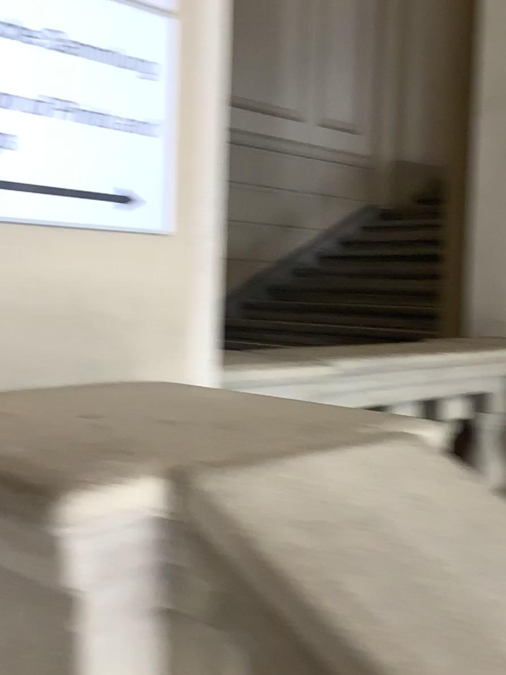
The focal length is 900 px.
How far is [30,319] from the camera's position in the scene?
1.16 meters

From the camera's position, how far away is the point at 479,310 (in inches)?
119

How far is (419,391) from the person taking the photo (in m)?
1.96

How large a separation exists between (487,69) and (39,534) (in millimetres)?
2661

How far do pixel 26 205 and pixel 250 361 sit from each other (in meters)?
0.52

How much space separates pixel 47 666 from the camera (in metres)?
0.83

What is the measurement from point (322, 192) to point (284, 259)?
160mm

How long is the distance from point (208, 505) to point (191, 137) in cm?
68

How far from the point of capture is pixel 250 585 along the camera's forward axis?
1.94 ft

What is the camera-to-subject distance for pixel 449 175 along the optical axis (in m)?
3.02

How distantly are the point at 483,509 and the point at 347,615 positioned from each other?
0.67 feet

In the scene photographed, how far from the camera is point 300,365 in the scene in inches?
64.7

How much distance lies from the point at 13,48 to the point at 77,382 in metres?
0.41

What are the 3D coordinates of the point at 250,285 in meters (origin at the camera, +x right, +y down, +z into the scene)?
(0.00, -0.08, 1.32)

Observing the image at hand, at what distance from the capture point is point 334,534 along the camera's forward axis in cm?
60

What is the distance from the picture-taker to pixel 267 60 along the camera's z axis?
1272 mm

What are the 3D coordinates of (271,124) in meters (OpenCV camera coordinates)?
(0.03, -0.31, 1.29)

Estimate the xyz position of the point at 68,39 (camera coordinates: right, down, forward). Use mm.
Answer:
(-226, -365, 1094)
